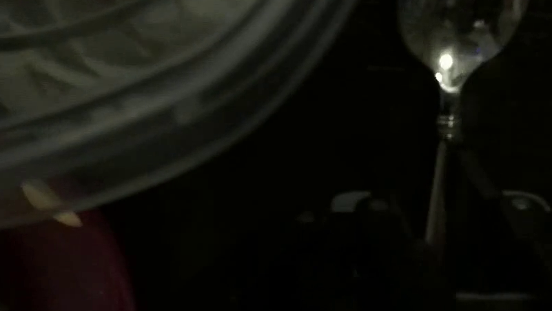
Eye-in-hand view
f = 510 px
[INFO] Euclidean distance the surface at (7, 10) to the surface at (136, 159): 8.0 cm
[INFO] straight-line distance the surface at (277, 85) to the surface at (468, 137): 10.5 cm
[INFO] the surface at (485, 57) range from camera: 13.9 cm
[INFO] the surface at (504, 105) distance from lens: 15.4 cm
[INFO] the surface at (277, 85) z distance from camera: 7.5 cm
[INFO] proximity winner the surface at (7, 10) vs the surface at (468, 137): The surface at (7, 10)
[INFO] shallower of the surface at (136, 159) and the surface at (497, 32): The surface at (136, 159)
